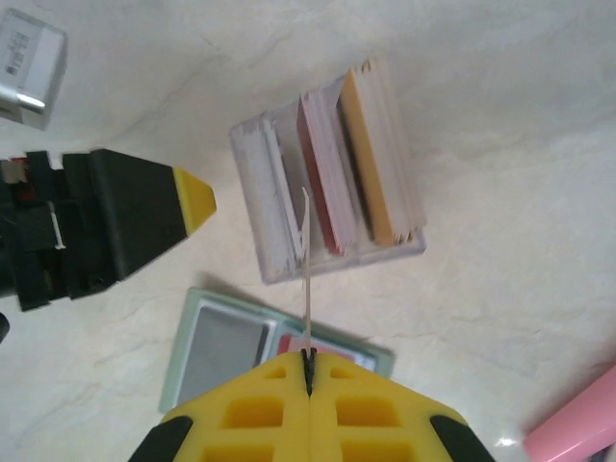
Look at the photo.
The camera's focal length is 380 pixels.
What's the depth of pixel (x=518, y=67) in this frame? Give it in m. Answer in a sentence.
Seen from the camera, pixel (x=518, y=67) lies at a depth of 0.232 meters.
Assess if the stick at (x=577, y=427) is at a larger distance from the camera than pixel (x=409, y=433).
Yes
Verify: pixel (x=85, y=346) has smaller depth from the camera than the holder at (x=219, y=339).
No
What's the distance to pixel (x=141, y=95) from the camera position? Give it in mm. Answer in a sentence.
Pixel (x=141, y=95) sits 315 millimeters from the camera.
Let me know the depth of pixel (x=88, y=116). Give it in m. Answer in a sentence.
Relative to the camera, pixel (x=88, y=116) sits at a depth of 0.333 meters.
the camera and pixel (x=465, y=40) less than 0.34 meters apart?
Yes
